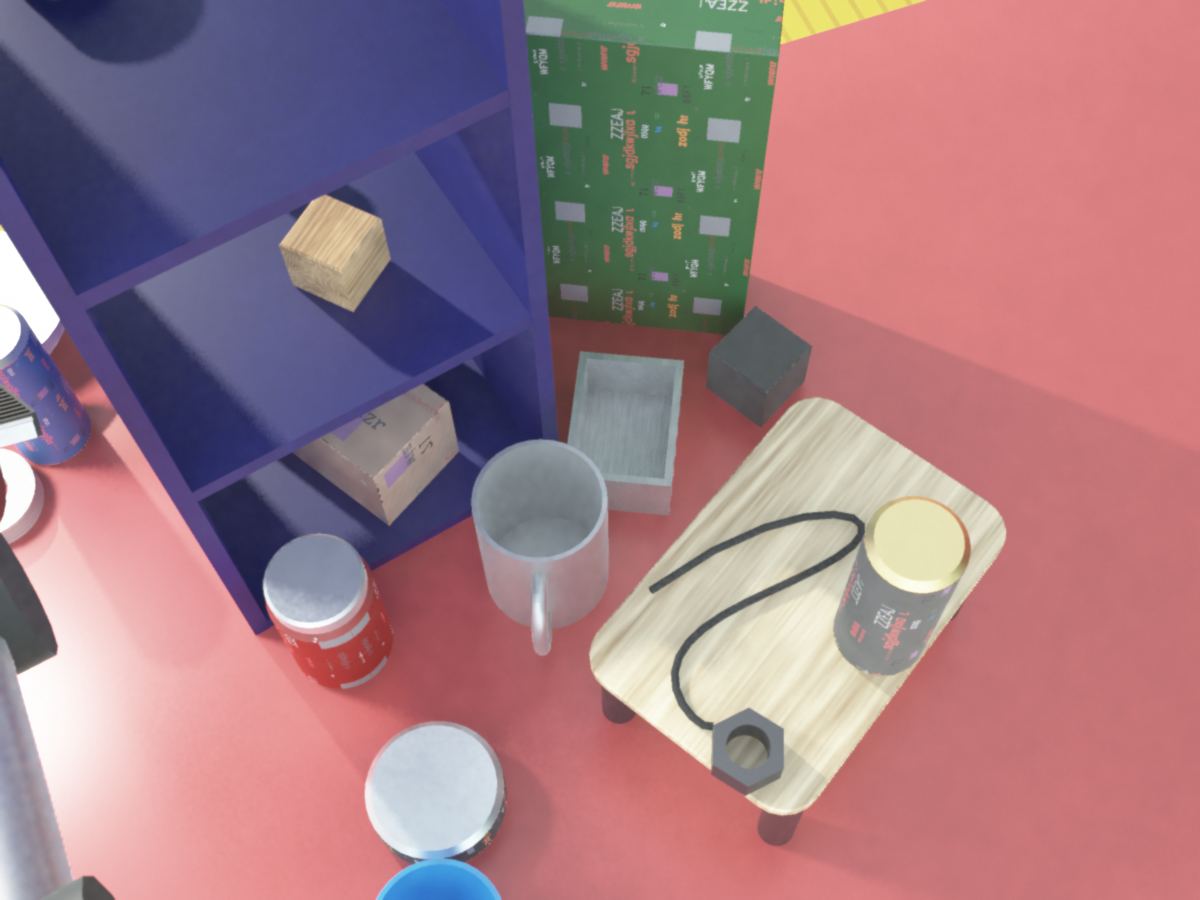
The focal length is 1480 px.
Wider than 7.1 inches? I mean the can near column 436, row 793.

No

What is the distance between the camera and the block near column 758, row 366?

40.0 inches

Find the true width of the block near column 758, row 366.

2.5 inches

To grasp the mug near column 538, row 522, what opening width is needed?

3.1 inches

